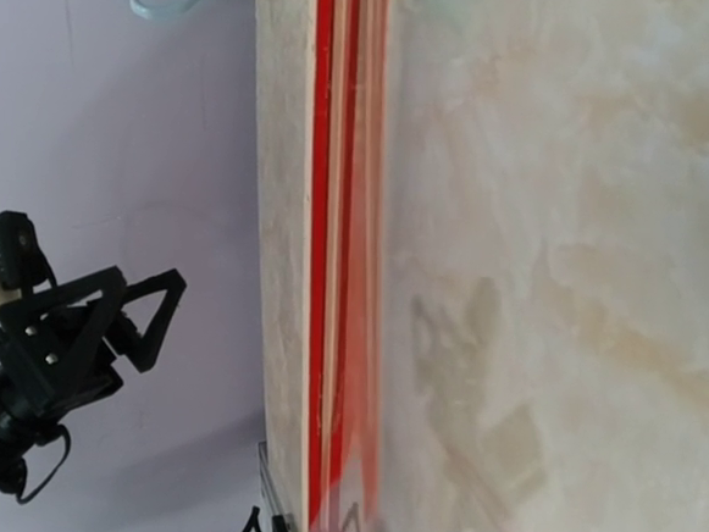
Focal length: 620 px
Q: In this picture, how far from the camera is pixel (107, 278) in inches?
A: ~14.0 in
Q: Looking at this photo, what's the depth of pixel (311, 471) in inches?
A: ~15.4 in
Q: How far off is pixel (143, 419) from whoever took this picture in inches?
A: ~26.6 in
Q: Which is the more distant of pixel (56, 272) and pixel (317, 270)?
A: pixel (56, 272)
